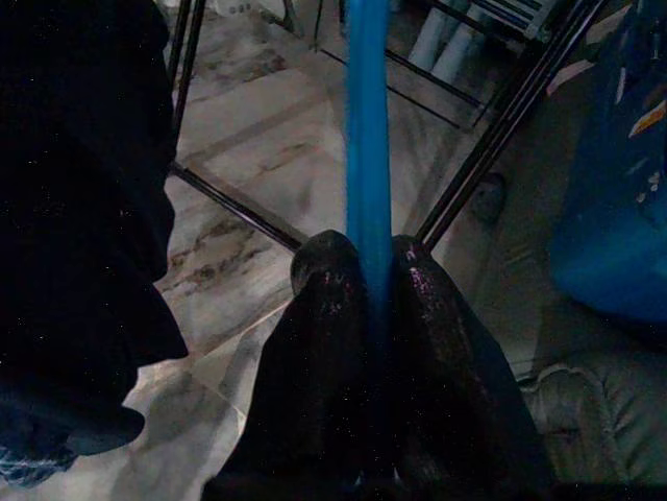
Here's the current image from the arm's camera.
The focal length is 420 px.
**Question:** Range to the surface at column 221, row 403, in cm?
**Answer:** It's roughly 68.6 centimetres from the lens.

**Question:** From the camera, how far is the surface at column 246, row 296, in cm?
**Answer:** 77.6 centimetres or so.

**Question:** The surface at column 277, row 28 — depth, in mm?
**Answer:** 1166 millimetres from the camera.

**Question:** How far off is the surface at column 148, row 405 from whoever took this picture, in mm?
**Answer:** 670 millimetres, roughly.

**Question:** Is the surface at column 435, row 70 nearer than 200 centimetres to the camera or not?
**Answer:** yep

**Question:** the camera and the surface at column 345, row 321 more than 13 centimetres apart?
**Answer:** nope

